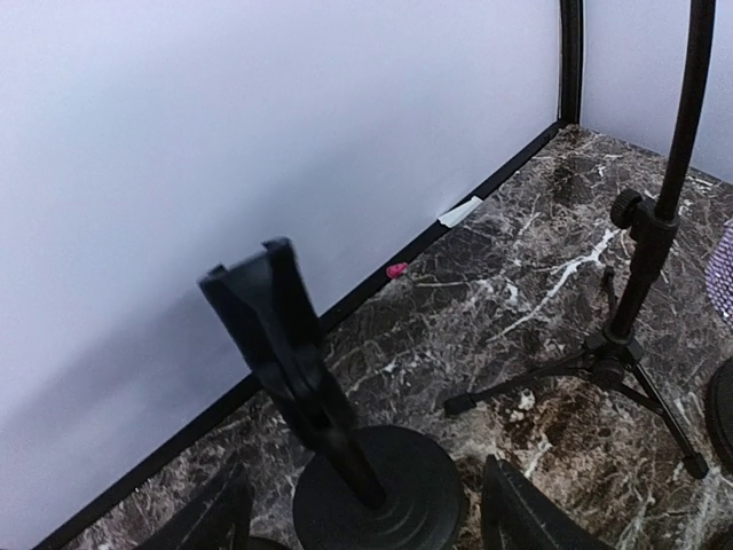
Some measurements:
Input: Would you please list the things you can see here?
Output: A tripod stand, a round-based black stand, a marbled surface, pale panels, a small pink item, a white scrap, part of a purple textured object and dark gripper fingers.
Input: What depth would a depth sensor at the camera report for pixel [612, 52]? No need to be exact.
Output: ~18 in.
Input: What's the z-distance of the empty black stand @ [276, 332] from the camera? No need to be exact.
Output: ~5 in.
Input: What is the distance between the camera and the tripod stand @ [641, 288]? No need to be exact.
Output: ~7 in.
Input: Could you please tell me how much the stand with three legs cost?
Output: Sorry, the photo can't show its price.
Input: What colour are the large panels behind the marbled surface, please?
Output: The panels are a pale bluish white.
